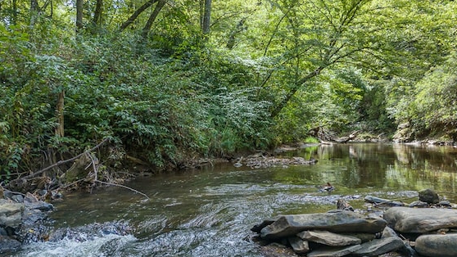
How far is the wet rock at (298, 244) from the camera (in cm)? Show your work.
Edges: (287, 240), (309, 250)
Real size: about 27.7 cm
Apparent size = sqrt((309 - 287)^2 + (250 - 240)^2) = 24 px
Focal length: about 300 px
Depth = focal length * real size / apparent size = 300 * 27.7 / 24 = 346.2 cm
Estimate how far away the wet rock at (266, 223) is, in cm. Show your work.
Edges: (255, 232), (277, 215)
Real size: about 36.8 cm
Apparent size = sqrt((277 - 255)^2 + (232 - 215)^2) = 28 px
Depth = focal length * real size / apparent size = 300 * 36.8 / 28 = 394.3 cm
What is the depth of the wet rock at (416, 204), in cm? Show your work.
Edges: (408, 204), (427, 204)
Real size: about 33.1 cm
Apparent size = 427 - 408 = 19 px
Depth = focal length * real size / apparent size = 300 * 33.1 / 19 = 522.6 cm
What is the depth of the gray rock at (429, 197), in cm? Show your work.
Edges: (418, 196), (439, 196)
Real size: about 36.4 cm
Apparent size = 439 - 418 = 21 px
Depth = focal length * real size / apparent size = 300 * 36.4 / 21 = 520.0 cm
